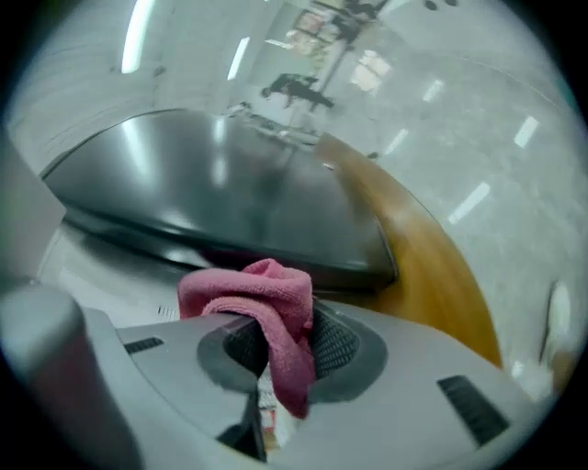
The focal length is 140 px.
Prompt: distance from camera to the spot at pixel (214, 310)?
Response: 7.6 centimeters

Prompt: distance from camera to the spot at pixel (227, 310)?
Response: 7.6 centimeters

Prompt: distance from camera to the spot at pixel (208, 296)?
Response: 8.5 centimeters

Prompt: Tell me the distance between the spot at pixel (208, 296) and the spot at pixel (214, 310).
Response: 1.4 centimeters

